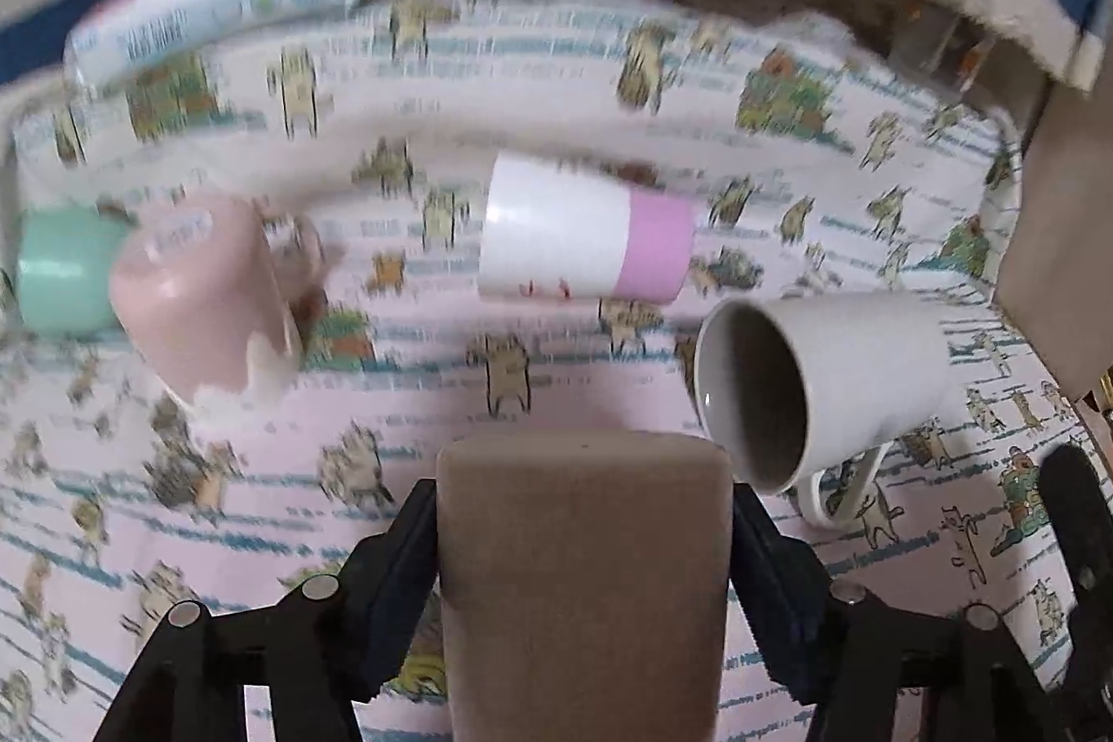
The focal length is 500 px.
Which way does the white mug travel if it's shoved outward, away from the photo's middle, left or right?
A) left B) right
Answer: B
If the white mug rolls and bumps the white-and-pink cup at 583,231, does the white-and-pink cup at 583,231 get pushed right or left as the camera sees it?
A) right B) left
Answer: B
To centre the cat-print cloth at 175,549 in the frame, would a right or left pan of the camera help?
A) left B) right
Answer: A
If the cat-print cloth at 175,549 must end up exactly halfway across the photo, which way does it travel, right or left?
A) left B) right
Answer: B
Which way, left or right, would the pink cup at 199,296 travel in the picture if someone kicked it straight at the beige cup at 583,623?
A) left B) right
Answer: B
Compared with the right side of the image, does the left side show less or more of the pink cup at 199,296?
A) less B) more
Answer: B
